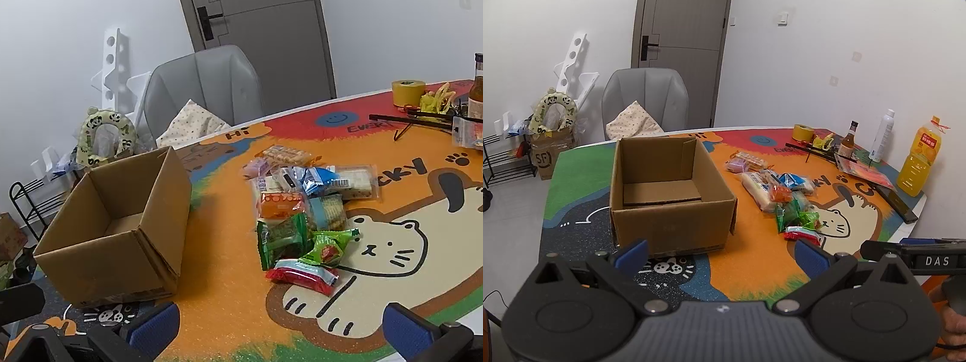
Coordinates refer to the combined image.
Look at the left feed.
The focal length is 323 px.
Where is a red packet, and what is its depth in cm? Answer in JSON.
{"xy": [302, 277], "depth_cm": 31.1}
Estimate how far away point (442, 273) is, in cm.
29.3
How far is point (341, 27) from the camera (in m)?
1.645
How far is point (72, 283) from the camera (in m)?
0.315
